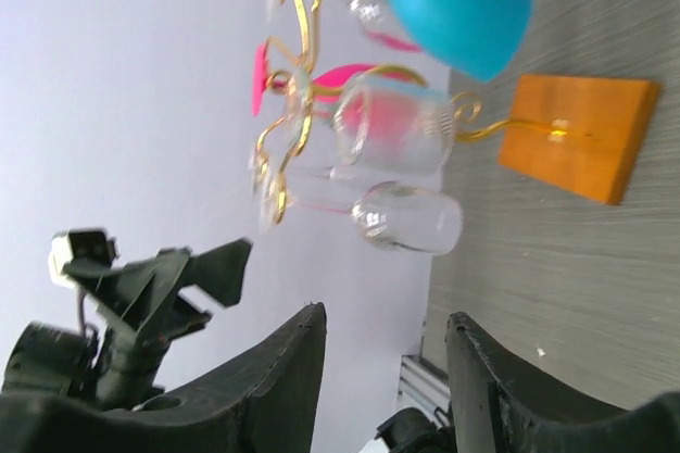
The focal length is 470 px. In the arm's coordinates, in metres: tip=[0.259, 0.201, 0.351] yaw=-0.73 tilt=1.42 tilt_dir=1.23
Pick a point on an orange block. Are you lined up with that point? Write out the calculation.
Orange block: pixel (596, 109)
Going straight down, the gripper lands: right of the picture
Offset right in the picture ~ -0.181 m
Offset up in the picture ~ 0.261 m
Picture right, in the arm's axes = (cos(yaw), sin(yaw)) = (cos(-0.73), sin(-0.73)) = (0.745, -0.667)
Picture up, in the arm's axes = (-sin(yaw), cos(yaw)) = (0.667, 0.745)
Move = offset right * picture right + offset up * picture up = -0.181 * (0.745, -0.667) + 0.261 * (0.667, 0.745) = (0.039, 0.315) m
Target = tip + move = (0.259, 0.201) + (0.039, 0.315) = (0.298, 0.516) m
Length of the move = sqrt(0.039**2 + 0.315**2) = 0.317 m
Lined up (within 0.02 m)? 0.317 >= 0.02, so no
